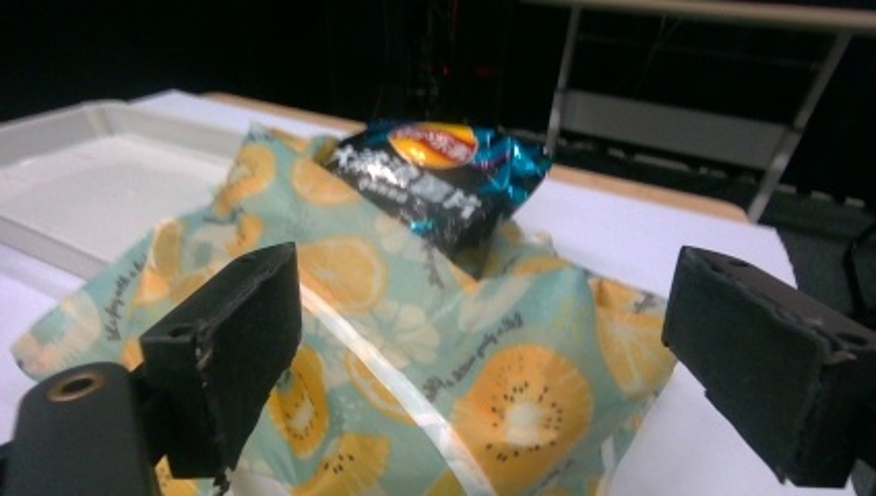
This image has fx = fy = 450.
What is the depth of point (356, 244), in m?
0.21
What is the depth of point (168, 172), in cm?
45.2
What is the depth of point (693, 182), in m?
1.93
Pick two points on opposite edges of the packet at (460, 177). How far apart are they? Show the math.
Actual size ~ 11.5 cm
Edges: (383, 122), (511, 214)
Size in the image = sqrt((511 - 383)**2 + (214 - 122)**2) = 158 px
